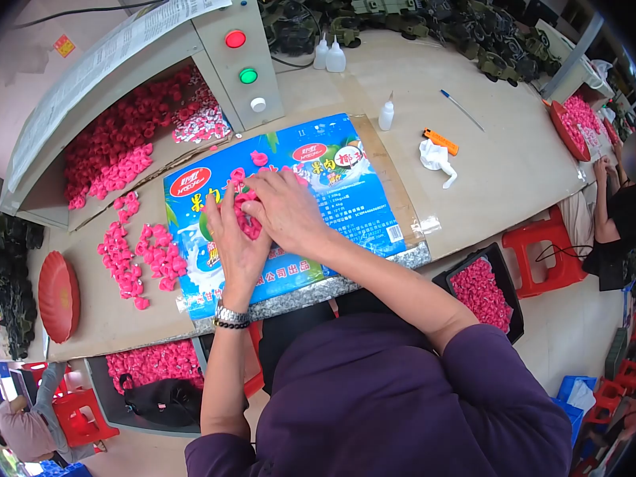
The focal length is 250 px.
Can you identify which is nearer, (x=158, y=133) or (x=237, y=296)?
(x=237, y=296)

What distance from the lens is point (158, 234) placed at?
38.3 cm

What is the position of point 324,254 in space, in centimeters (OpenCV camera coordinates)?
(0.8, 2.0, 31.0)

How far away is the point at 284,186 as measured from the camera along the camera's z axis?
1.105ft

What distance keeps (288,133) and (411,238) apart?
0.301m

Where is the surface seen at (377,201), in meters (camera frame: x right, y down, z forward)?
(0.103, -0.064, 0.411)

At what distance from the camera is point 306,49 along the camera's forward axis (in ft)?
1.595

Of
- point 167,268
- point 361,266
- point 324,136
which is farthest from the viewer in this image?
point 324,136

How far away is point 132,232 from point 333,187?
16.50 inches

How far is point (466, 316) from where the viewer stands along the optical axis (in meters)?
0.288

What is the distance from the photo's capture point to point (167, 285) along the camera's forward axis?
0.364 m

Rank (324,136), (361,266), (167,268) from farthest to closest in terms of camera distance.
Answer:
(324,136) > (167,268) > (361,266)

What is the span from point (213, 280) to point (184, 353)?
1.036 ft

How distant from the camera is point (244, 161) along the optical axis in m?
0.433

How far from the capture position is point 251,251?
1.094 ft

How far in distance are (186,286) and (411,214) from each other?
1.369 ft

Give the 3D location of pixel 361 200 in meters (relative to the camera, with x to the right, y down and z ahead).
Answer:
(0.074, -0.065, 0.411)

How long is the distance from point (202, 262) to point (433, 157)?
46.1 cm

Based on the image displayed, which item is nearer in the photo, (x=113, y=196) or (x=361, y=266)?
(x=361, y=266)

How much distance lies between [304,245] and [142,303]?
331mm

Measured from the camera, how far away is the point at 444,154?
41.1 cm

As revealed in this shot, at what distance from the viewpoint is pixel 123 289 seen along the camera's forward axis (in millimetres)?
347
